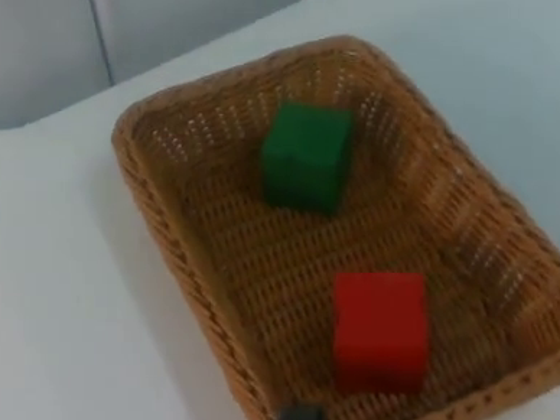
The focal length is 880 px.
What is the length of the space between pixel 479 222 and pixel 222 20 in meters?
0.318

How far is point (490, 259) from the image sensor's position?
526 mm

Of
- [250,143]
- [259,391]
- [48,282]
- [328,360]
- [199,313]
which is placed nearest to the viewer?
[259,391]

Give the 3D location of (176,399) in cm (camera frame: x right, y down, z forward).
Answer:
(-6.0, 11.0, 51.2)

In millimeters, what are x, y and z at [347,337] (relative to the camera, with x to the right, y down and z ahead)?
(35, 67, 462)

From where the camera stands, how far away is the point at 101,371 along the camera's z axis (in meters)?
0.524

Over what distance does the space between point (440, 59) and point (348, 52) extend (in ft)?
0.382

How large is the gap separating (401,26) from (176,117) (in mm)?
230

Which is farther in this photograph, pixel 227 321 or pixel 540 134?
pixel 540 134

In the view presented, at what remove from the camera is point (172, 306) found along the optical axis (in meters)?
0.553

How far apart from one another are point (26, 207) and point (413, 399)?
292 millimetres

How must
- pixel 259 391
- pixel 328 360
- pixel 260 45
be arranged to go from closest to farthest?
pixel 259 391
pixel 328 360
pixel 260 45

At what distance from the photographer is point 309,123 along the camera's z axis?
561 mm

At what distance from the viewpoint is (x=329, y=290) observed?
21.44 inches

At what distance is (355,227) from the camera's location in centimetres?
57.5

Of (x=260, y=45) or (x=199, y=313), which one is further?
(x=260, y=45)

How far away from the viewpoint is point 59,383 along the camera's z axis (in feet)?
1.709

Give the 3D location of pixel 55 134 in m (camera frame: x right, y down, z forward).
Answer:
(-0.164, -0.055, 0.649)

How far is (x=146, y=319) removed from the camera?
0.547 meters

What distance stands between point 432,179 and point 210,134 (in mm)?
153

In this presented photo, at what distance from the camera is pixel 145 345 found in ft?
1.756

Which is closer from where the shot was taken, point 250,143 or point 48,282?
point 48,282

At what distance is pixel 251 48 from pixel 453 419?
1.225ft
